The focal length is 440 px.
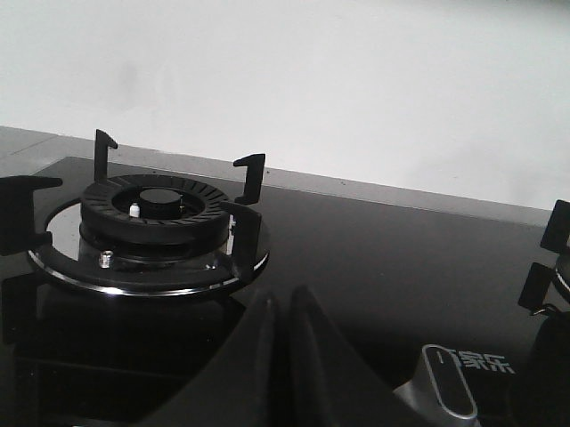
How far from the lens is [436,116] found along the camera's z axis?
583 millimetres

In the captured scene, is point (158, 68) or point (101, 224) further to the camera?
point (158, 68)

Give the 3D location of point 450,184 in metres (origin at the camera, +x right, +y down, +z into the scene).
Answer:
(0.230, -0.016, 0.617)

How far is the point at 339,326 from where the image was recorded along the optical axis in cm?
27.6

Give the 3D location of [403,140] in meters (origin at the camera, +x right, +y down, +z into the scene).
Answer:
(0.158, -0.075, 0.592)

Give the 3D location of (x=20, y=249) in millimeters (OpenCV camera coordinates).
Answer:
(-163, 33, 272)

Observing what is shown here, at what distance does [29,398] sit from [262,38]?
1.506ft

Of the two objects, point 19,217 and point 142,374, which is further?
point 19,217

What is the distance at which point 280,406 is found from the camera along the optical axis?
136 mm

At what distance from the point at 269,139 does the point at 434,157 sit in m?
0.227

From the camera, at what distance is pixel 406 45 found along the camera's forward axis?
551 mm

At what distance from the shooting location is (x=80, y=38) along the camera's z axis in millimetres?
541

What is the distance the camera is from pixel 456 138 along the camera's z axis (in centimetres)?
59.4

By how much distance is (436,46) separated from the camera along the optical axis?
552 millimetres

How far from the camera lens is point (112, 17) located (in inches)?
20.99

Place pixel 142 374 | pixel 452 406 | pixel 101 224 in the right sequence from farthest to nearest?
pixel 101 224, pixel 142 374, pixel 452 406

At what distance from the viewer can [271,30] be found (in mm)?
541

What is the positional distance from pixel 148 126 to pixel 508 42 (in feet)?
1.540

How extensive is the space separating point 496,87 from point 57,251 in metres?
0.537

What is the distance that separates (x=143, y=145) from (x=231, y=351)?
1.805 ft

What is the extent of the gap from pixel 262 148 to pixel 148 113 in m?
0.154

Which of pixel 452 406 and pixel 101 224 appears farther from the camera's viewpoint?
pixel 101 224

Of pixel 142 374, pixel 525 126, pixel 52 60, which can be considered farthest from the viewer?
pixel 525 126
